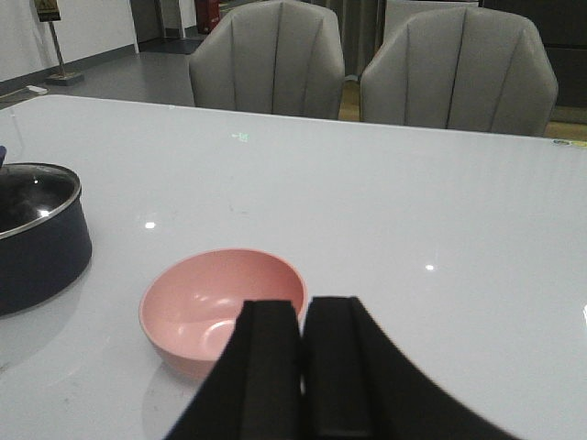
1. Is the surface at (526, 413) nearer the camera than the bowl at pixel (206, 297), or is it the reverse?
the surface at (526, 413)
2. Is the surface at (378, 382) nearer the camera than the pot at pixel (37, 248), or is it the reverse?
the surface at (378, 382)
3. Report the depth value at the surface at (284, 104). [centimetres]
140.4 centimetres
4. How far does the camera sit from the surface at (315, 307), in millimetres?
107 millimetres
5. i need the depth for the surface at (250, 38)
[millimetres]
1371 millimetres
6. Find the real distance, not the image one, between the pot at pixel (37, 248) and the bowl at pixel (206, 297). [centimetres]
15.7 centimetres
